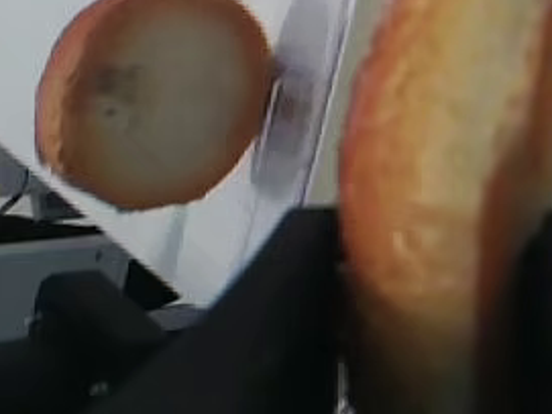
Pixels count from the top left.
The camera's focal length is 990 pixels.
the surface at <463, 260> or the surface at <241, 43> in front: the surface at <463, 260>
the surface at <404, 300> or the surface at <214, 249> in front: the surface at <404, 300>
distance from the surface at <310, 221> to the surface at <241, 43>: 29.2 cm
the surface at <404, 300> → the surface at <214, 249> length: 37.7 cm
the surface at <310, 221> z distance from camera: 11.6 cm
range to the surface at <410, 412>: 10.3 cm
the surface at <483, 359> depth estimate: 9.9 cm
